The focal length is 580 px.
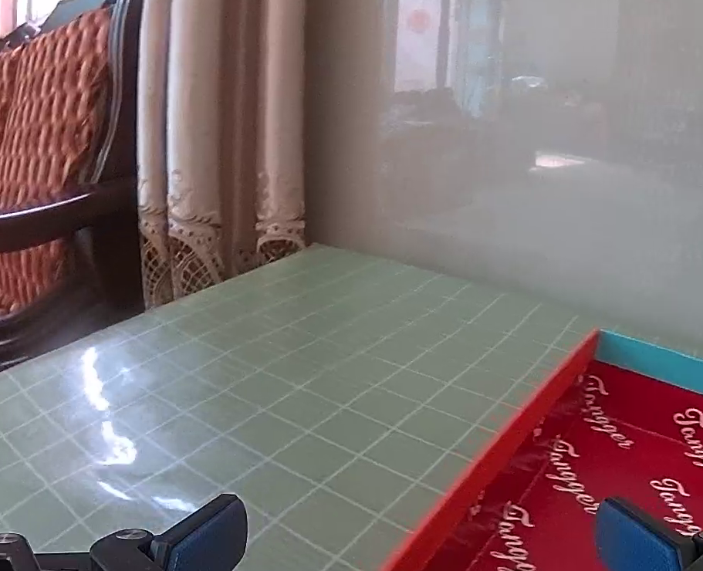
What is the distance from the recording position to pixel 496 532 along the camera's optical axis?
0.240 metres

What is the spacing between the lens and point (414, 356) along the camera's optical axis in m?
0.413

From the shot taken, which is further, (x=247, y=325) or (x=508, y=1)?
(x=508, y=1)

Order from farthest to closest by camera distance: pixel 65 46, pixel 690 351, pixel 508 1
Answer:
pixel 65 46, pixel 508 1, pixel 690 351

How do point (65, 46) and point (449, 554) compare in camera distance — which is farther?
point (65, 46)

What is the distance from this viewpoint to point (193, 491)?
269mm

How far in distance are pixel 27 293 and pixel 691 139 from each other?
3.060 ft

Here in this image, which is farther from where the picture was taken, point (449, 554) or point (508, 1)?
point (508, 1)

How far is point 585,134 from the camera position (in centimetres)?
49.6

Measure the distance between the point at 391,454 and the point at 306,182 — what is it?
1.581 ft

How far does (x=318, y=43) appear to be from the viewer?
661 millimetres

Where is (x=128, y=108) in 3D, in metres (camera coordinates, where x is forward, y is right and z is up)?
(0.727, -0.308, 0.248)

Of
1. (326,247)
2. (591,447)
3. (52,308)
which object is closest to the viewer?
(591,447)

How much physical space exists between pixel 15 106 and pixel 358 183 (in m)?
0.775

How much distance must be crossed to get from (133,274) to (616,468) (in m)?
0.652

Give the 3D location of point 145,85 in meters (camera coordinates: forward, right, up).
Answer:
(0.621, -0.244, 0.239)

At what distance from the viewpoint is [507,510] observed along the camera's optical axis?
0.833 ft

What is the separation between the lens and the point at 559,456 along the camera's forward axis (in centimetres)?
29.5

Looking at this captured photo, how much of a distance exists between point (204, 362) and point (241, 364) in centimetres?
2.7

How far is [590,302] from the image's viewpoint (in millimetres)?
526

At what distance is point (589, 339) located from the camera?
31.2 centimetres

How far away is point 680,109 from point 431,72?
0.258 m

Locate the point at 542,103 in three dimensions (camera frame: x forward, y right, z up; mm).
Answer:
(515, 177, 180)
